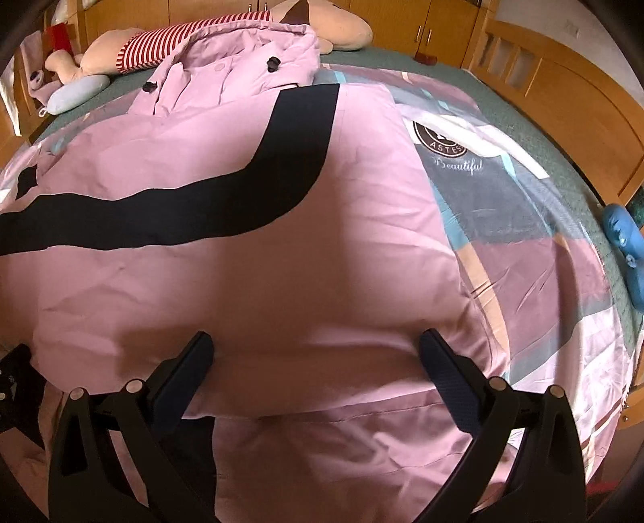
The patchwork bedspread @ (523, 257) is further than point (419, 160) by how much? Reply in plain English.
The gap is 2.9 cm.
Straight-line distance, the patchwork bedspread @ (523, 257) to the pink jacket @ (241, 281)? Reply in plain English.
It comes to 26.2 cm.
Tell me: the pink jacket @ (241, 281) or point (473, 229), which is nearer the camera? Reply in plain English.
It's the pink jacket @ (241, 281).
